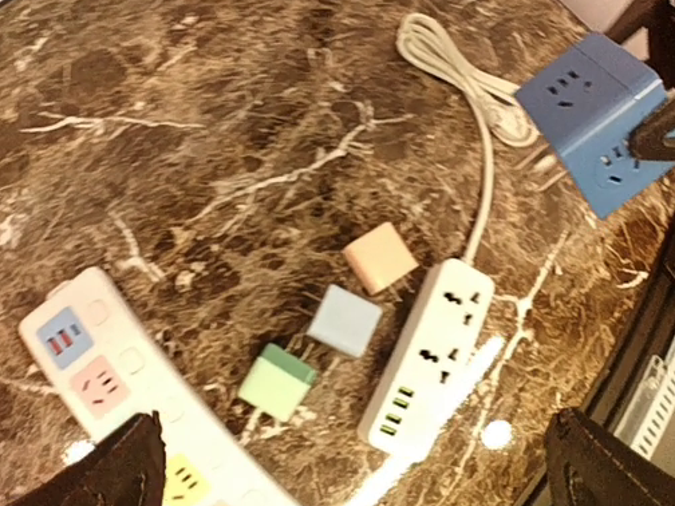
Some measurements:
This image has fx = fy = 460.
fingertip distance (the small white socket strip at column 405, row 414) = 23.8 centimeters.
sideways offset of the dark blue plug block at column 589, row 99 from fingertips = Right by 10.2 centimeters.
the dark blue plug block at column 589, row 99 range from camera = 18.1 centimeters.
gripper line to the dark blue plug block at column 589, row 99, vertical (wrist cam) = Up by 5.4 centimeters.
